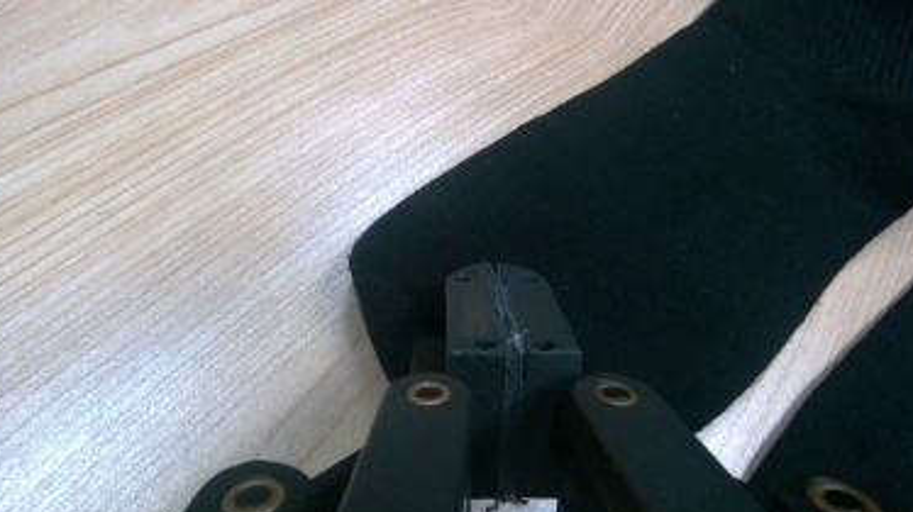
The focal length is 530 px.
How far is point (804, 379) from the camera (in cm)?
12.5
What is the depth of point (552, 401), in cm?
7.8
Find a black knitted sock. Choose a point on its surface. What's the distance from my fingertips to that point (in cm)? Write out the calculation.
Where the fingertips would meet: at (487, 328), depth ≈ 11.4 cm
Black knitted sock: at (687, 196), depth ≈ 13.8 cm
Ahead = object depth − fingertip depth = 13.8 − 11.4 = 2.4 cm
Right of the fingertips ≈ 5.4 cm
Down from the fingertips ≈ -3.3 cm
Straight-line distance = √(ahead² + right² + down²) = √(2.4² + 5.4² + (-3.3)²) = 6.8 cm
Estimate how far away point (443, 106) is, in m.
0.140
